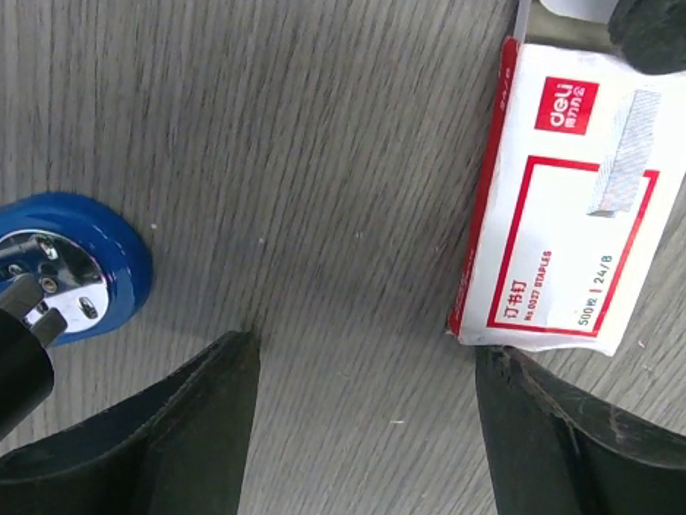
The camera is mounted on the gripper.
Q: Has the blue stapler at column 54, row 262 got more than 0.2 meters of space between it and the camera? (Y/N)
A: N.
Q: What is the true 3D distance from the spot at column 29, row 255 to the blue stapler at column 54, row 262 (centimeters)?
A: I get 0.6 centimeters.
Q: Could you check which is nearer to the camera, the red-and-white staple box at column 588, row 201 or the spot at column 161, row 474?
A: The spot at column 161, row 474 is closest.
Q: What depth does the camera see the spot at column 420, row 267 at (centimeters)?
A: It's about 13.9 centimeters away.
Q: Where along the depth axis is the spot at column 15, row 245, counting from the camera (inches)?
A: I'd estimate 5.3 inches.
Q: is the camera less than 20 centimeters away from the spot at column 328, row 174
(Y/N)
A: Y.
